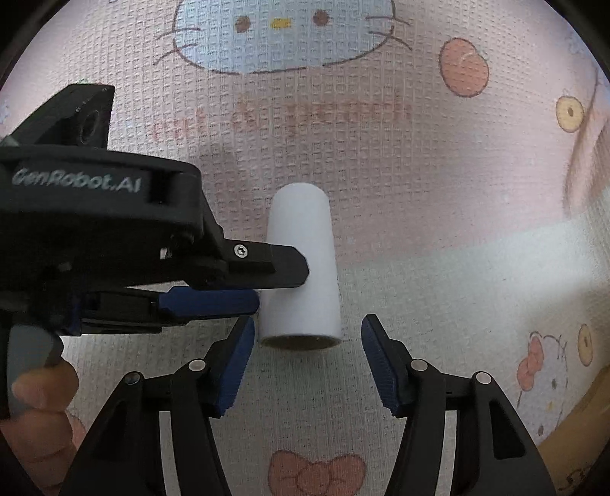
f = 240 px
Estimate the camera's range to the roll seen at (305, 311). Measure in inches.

4.6

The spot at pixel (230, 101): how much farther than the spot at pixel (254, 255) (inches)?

2.0

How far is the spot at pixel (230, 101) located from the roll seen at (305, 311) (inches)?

6.2

